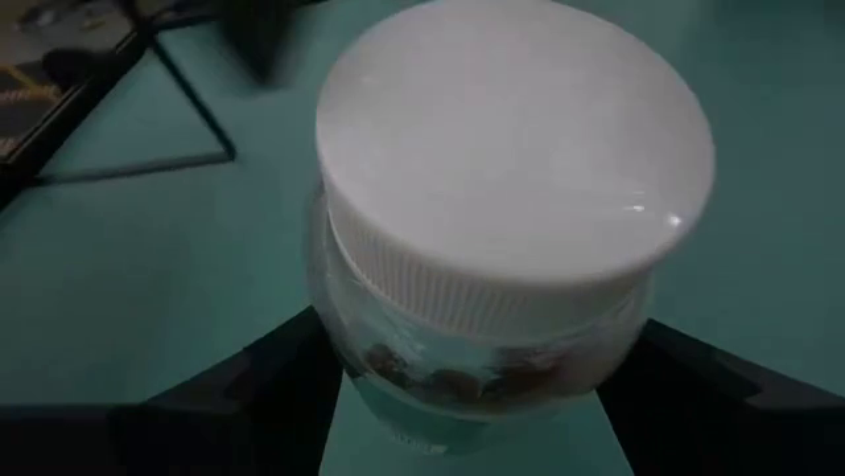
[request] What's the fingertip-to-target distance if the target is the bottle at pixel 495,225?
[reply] 65 millimetres
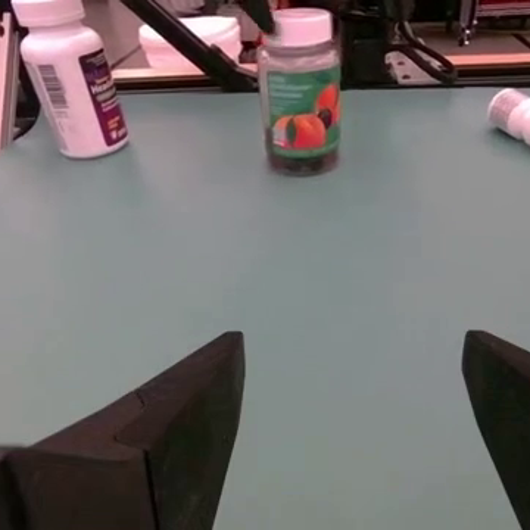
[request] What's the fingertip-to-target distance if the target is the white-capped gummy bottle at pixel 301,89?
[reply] 270 millimetres
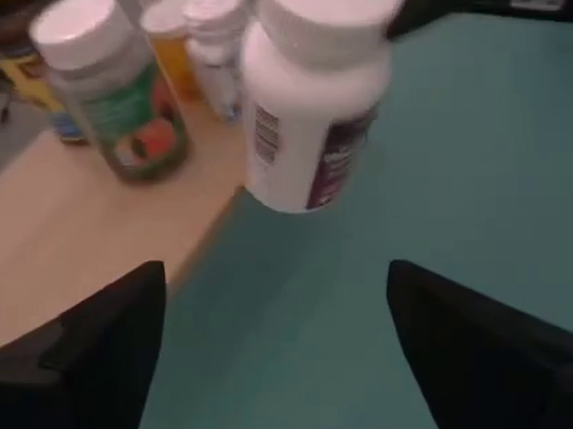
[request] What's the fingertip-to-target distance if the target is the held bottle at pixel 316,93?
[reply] 86 millimetres
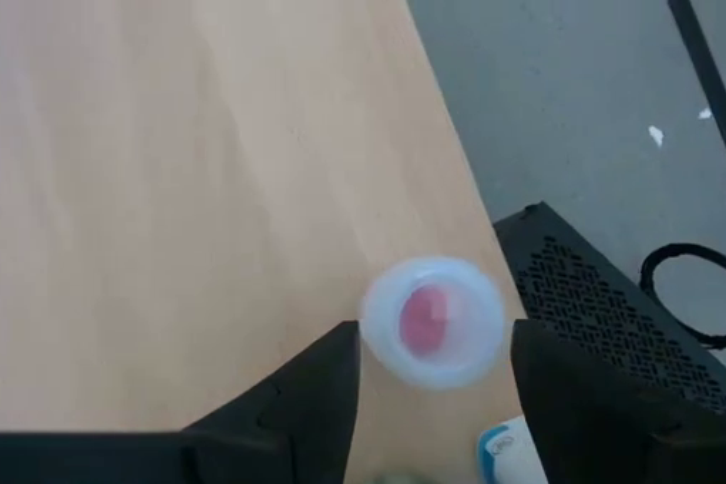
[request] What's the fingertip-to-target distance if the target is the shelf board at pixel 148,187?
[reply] 117 millimetres
